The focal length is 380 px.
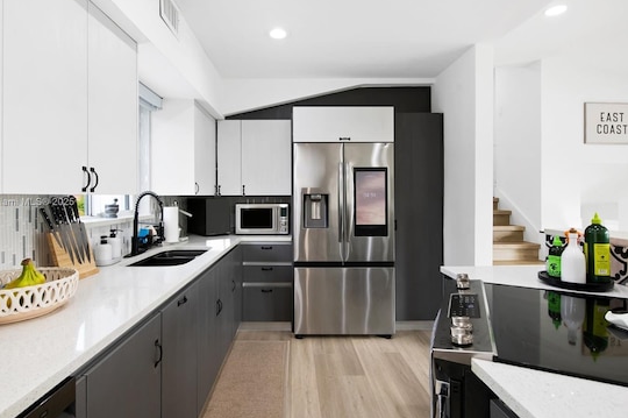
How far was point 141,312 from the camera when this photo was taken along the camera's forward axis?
1.29 m

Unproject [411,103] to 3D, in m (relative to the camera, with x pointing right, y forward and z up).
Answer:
(1.08, 4.25, 1.19)

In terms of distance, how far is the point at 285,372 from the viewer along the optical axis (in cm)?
288

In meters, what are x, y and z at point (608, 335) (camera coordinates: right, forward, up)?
(0.82, 1.10, -0.35)

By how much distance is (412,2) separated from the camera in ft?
8.18

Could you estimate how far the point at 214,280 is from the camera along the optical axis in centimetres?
250

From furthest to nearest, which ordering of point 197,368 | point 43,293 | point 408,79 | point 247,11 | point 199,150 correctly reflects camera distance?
1. point 408,79
2. point 199,150
3. point 247,11
4. point 197,368
5. point 43,293

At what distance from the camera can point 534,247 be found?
4.41 m

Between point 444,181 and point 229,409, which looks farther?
point 444,181

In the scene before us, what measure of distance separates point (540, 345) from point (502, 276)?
2.96 ft

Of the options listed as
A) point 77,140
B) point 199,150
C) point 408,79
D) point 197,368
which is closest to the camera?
point 77,140

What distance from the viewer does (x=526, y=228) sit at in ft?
15.4

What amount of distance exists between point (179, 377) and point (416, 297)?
2611 mm

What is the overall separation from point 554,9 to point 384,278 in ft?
8.51

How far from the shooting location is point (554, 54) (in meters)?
4.20

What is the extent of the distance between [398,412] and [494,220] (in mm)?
3276

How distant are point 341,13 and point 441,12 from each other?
69 centimetres

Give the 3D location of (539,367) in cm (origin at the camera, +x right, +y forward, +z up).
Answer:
(52, 90, -37)

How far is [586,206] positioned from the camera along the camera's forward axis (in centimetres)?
556

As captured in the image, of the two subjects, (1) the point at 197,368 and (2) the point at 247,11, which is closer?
(1) the point at 197,368

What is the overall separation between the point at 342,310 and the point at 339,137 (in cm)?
162

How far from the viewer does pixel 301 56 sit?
3393 mm

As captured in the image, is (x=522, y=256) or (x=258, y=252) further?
(x=522, y=256)
